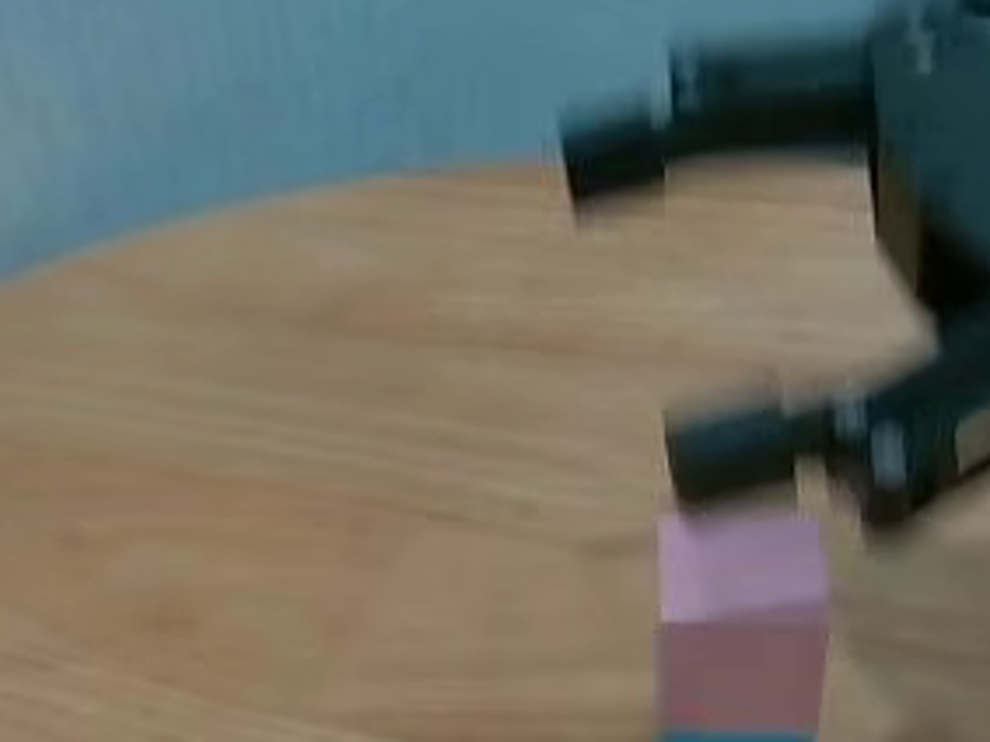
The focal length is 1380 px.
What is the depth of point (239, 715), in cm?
32.1
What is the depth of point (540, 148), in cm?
79.7
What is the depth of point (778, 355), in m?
0.415
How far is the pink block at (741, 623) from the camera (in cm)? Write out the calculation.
Actual size ≈ 2.9 cm
Edges: (662, 623), (827, 623)
Size in pixels = 827 − 662 = 165 px
Distance from the camera = focal length × actual size ÷ size in pixels = 1380 × 2.9 ÷ 165 = 24.3 cm
